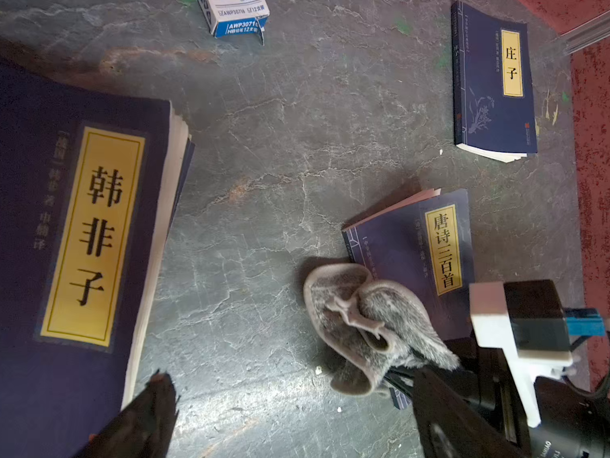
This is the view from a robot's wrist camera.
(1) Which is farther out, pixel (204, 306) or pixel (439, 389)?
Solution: Pixel (204, 306)
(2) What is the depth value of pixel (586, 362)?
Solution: Roughly 22.0in
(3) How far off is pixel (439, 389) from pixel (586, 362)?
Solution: Roughly 28.8in
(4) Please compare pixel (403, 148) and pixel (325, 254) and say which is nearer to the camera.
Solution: Pixel (325, 254)
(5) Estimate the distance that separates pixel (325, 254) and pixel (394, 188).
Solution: Roughly 4.5in
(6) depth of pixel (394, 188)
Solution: Roughly 12.0in
